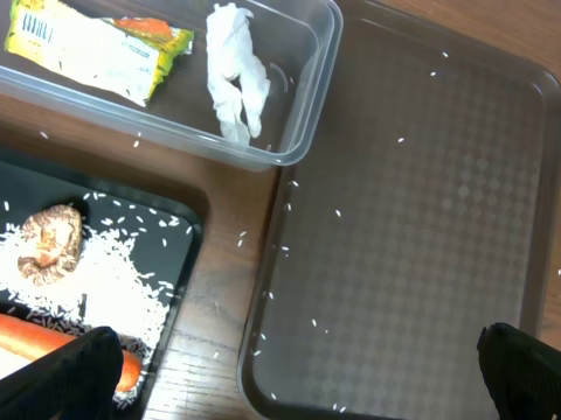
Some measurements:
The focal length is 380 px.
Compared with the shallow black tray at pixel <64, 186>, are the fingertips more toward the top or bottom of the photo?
Bottom

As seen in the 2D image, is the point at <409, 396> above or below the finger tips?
Below

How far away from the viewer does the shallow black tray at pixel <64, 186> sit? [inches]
Roughly 12.4 inches

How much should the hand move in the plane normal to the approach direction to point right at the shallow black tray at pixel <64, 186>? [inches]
7.8 inches to the left, 1.9 inches down

